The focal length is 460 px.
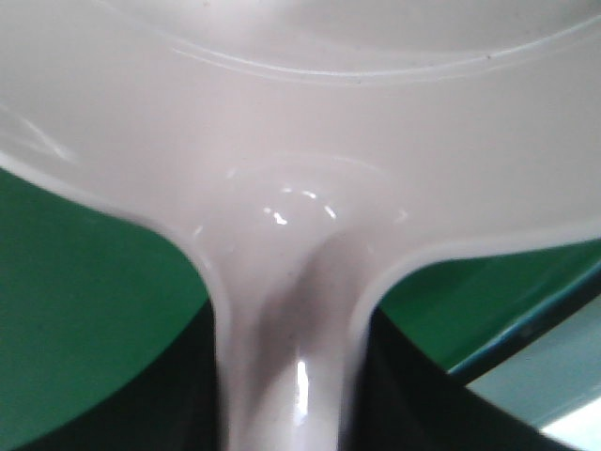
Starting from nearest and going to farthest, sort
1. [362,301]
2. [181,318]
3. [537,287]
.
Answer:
[362,301], [537,287], [181,318]

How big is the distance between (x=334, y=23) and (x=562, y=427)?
0.502 ft

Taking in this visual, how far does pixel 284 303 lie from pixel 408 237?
0.035 meters

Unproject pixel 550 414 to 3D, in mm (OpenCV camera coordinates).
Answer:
(91, 73, 162)

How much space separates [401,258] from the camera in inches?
4.58

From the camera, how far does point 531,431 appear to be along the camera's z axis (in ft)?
0.213

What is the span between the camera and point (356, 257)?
109 millimetres

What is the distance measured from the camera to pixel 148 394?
0.076m

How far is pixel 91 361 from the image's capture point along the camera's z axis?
23.1cm

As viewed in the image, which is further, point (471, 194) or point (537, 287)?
point (537, 287)

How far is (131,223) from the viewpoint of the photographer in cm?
15.3

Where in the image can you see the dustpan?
(283, 377)

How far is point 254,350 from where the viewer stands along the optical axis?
10.2 cm

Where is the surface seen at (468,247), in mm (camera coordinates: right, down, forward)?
(48, 12, 126)

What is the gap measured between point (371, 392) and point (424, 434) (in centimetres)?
3.3

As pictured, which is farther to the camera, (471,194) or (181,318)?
(181,318)

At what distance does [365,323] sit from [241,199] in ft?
0.135

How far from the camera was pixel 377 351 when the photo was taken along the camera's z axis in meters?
0.093
